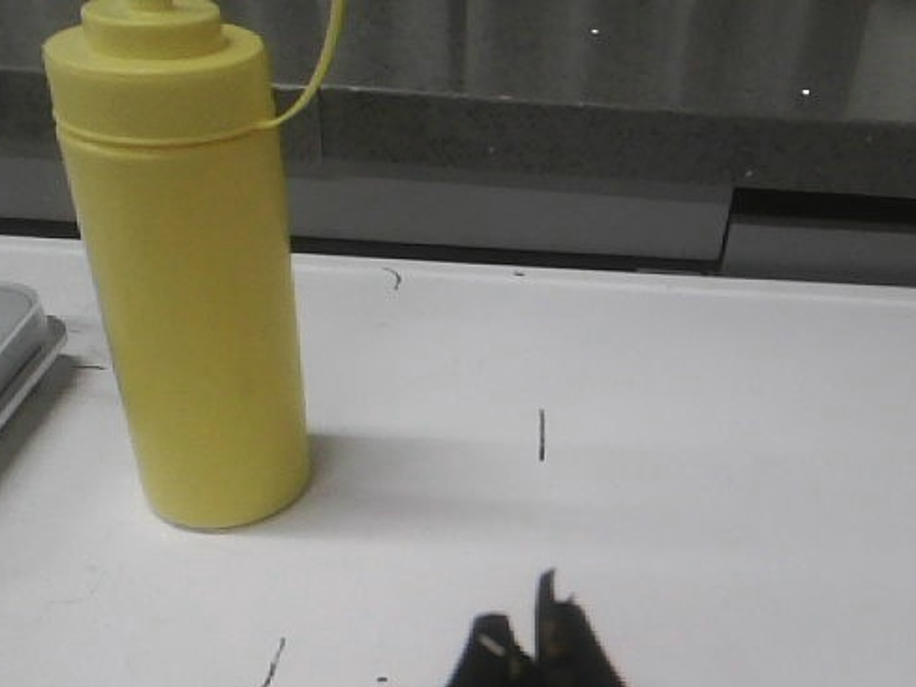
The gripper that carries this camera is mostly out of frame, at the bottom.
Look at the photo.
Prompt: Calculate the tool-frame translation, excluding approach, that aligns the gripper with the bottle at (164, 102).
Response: Left: 3.9 in, up: 2.6 in.

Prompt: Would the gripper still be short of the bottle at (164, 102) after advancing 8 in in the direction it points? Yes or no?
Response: No.

